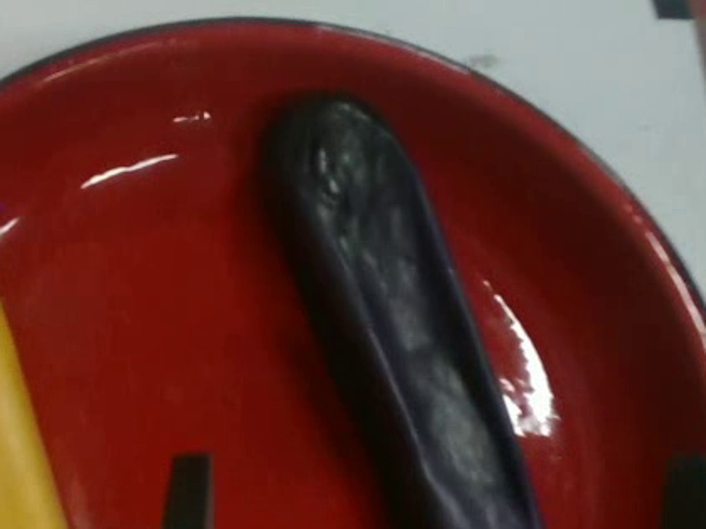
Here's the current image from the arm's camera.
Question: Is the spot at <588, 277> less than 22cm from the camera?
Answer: Nope.

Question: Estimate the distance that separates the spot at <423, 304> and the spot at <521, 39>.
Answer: 11.5cm.

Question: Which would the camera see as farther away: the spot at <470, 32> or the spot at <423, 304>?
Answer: The spot at <470, 32>.

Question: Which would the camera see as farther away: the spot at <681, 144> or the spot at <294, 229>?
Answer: The spot at <681, 144>.

